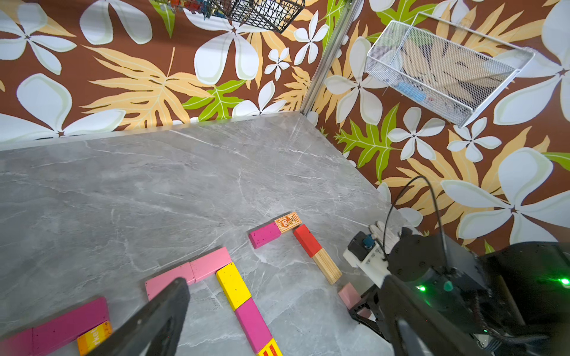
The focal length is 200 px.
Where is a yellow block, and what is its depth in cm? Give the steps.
Pixel: (233, 285)
Edges: (224, 291), (243, 281)
Apparent span = sqrt((243 - 224)^2 + (291 - 281)^2) = 21 px
Physical span ≈ 3.2 cm
Distance from the camera = focal length * physical span / apparent span = 200 * 3.2 / 21 = 30.5 cm
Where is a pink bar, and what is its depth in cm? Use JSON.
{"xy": [197, 269], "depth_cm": 31.3}
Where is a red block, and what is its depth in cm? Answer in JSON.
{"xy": [307, 241], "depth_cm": 42.0}
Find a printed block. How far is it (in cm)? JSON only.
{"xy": [288, 222], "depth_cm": 43.4}
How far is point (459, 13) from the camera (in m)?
0.463
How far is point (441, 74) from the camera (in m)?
0.513
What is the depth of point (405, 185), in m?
0.625
